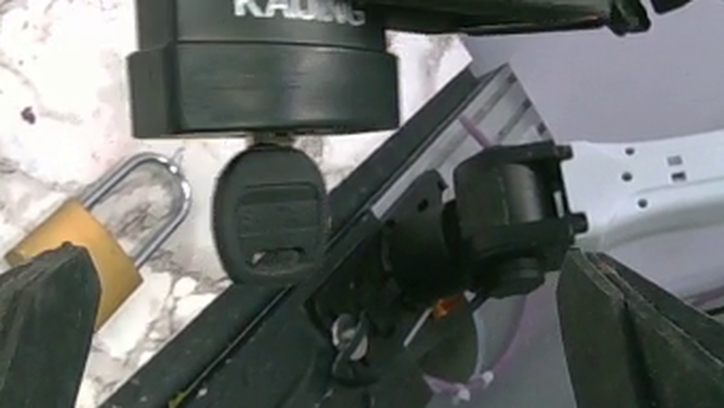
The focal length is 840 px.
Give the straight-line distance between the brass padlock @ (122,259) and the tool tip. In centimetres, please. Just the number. 30.2
